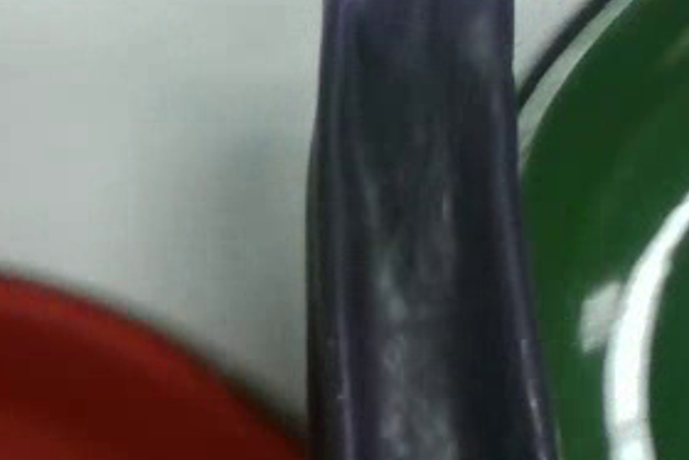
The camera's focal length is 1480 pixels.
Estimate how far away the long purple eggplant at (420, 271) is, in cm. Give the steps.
True size ≈ 2.7 cm
Edge pixels: (310, 280), (526, 264)
Apparent size = sqrt((526 - 310)^2 + (280 - 264)^2) = 217 px
Distance from the camera = focal length * true size / apparent size = 1480 * 2.7 / 217 = 18.4 cm
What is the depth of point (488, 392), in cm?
17.6
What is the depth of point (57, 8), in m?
0.334
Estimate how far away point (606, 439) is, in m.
0.281
